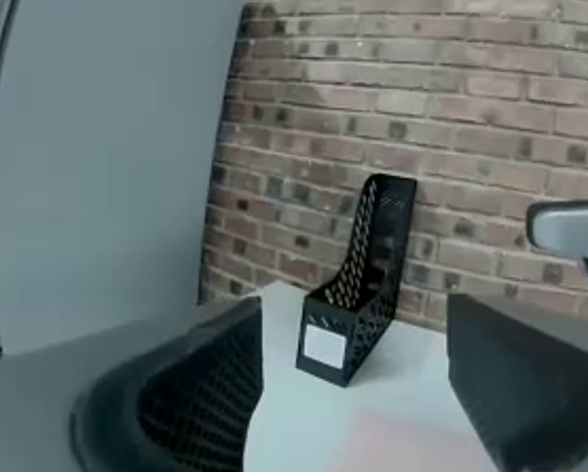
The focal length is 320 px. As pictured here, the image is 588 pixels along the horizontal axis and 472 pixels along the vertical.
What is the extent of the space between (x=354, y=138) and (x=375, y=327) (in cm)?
38.3

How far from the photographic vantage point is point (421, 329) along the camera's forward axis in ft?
2.137

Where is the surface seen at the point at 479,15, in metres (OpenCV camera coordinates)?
(0.365, -0.427, 0.463)

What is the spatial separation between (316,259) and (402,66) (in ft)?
1.561

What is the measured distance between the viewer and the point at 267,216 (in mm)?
808

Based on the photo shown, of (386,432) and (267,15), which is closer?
(386,432)

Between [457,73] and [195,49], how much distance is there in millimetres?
564

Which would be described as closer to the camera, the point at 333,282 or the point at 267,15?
the point at 333,282

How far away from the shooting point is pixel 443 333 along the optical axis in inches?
24.88

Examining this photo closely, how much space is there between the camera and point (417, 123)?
1.903 feet

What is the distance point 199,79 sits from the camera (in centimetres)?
65.3

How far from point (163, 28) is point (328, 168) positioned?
0.454 metres

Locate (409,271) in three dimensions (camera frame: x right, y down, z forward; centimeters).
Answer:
(23.6, 8.2, 65.2)

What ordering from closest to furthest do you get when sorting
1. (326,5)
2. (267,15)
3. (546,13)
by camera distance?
(546,13) < (326,5) < (267,15)

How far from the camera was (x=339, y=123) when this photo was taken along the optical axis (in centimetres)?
66.6

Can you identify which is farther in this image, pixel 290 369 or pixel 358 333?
pixel 290 369

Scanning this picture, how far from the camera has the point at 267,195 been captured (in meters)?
0.798

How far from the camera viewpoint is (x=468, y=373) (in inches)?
3.44

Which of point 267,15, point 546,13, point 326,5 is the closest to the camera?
point 546,13

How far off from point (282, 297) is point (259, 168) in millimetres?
316

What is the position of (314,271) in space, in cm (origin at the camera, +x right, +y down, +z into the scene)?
(4.6, 8.5, 76.8)

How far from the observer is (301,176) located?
738 millimetres

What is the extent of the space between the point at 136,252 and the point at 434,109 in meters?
0.685
